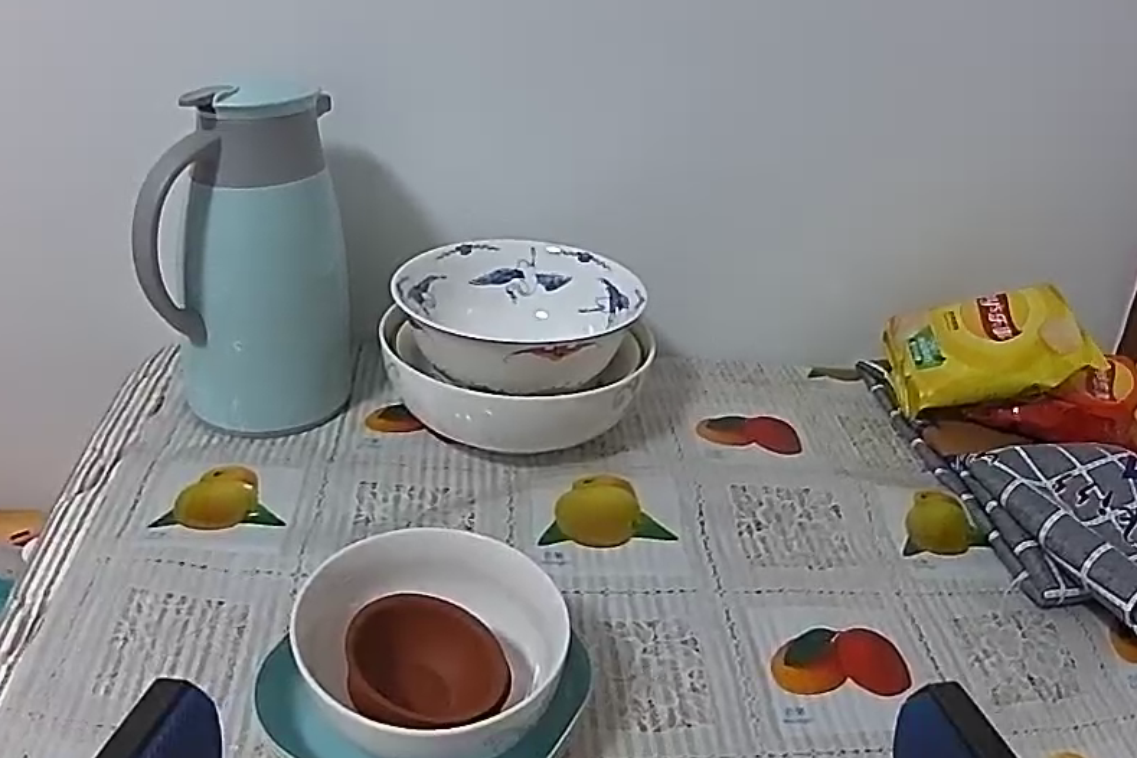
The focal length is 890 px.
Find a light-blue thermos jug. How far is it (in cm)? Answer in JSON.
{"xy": [261, 258], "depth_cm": 54.1}
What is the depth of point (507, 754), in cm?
36.6
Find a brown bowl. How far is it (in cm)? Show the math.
Position in the image: (425, 662)
Edges: (345, 660), (511, 665)
Span in the image = √((511 - 345)² + (665 - 660)²) = 166 px
Actual span ≈ 7.1 cm
Distance = focal length × actual span / span in the image = 890 × 7.1 / 166 = 38.1 cm
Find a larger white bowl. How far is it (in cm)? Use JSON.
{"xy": [516, 404], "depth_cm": 54.5}
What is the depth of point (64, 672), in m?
0.404
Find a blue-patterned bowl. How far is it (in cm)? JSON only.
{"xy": [519, 303], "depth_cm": 68.5}
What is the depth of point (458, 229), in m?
0.689
